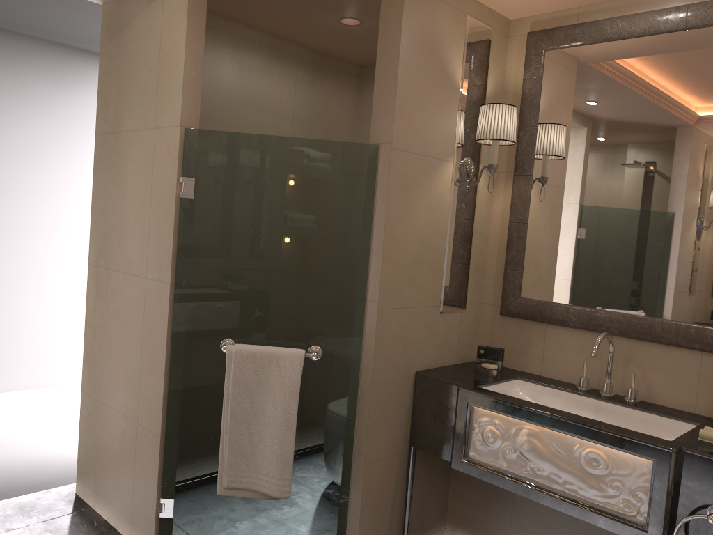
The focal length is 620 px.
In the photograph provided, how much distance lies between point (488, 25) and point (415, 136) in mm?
728

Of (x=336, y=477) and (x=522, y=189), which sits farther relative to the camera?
(x=336, y=477)

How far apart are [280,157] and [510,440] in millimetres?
4165

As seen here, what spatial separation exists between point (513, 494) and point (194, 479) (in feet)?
11.2

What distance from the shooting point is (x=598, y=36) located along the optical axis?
261cm

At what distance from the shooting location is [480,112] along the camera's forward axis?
2687mm

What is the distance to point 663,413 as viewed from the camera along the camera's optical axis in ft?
7.62

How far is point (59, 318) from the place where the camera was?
4883 mm

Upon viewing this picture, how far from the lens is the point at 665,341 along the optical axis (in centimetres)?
241

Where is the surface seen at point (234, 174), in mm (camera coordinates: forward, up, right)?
(5850, 881, -1151)

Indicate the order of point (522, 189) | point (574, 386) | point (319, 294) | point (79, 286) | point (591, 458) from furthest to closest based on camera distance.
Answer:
point (319, 294), point (79, 286), point (522, 189), point (574, 386), point (591, 458)

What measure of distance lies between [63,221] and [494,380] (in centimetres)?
371

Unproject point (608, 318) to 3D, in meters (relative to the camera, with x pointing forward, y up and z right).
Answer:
(2.56, -0.21, 1.04)

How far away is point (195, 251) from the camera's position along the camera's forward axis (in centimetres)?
571

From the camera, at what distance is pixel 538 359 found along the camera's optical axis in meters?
2.82

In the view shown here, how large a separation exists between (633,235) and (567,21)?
39.4 inches

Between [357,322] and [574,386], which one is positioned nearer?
[574,386]

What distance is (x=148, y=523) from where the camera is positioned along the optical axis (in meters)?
2.60

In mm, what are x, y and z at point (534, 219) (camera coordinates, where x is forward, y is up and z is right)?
(2820, 221, 812)

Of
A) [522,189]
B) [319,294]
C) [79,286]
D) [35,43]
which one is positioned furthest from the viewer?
[319,294]

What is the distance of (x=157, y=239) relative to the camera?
8.44 ft

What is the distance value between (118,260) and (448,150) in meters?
1.57

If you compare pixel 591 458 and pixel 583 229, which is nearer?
pixel 591 458
